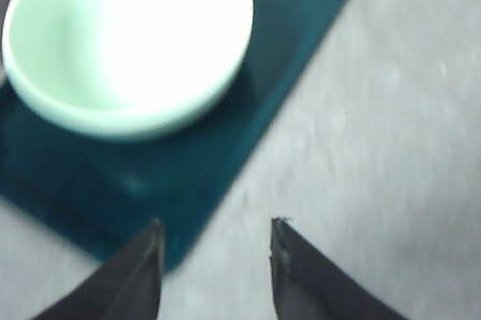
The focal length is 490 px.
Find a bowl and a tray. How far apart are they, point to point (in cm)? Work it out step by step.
Bowl: at (127, 29), depth ≈ 31.1 cm
Tray: at (92, 190), depth ≈ 28.1 cm
Difference in the image plane ≈ 9.9 cm
Depth difference = 31.1 − 28.1 = 3.0 cm
Distance = √(difference in the image plane² + depth difference²) = √(9.9² + 3.0²) = 10.3 cm
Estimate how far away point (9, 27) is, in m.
0.261
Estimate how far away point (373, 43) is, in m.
0.308
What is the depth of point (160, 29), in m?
0.309
